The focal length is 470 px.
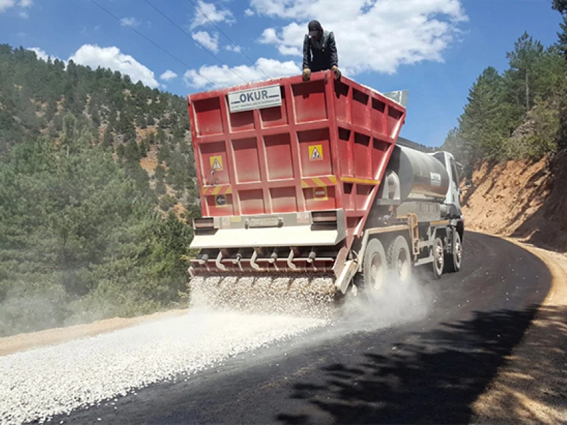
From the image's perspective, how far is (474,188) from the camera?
1587 inches

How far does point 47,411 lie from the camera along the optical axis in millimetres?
3888

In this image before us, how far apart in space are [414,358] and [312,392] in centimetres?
140

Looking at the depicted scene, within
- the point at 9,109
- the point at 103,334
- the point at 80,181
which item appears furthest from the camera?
the point at 9,109

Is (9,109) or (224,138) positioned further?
(9,109)

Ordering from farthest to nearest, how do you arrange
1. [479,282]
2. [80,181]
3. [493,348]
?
[80,181] → [479,282] → [493,348]

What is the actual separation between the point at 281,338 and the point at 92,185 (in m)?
15.7

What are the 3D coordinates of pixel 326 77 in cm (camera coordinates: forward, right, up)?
(684, 63, 197)

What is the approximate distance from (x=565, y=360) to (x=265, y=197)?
15.3 ft

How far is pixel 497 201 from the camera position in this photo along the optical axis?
3418cm

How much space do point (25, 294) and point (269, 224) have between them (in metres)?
14.2

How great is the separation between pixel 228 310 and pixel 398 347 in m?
3.05

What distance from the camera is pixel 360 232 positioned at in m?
7.39

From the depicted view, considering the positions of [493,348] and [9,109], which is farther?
[9,109]

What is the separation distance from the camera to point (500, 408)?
139 inches

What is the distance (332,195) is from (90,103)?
2642 inches

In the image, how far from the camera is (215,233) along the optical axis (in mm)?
7812

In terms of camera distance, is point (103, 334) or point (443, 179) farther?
point (443, 179)

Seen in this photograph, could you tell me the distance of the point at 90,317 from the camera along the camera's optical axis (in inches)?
658

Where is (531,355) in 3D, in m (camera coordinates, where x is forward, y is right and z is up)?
(4.76, 2.57, -1.49)

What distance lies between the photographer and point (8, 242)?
1843cm

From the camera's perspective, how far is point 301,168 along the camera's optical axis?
730 centimetres

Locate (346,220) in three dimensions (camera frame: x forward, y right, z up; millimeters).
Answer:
(7078, 951, -123)
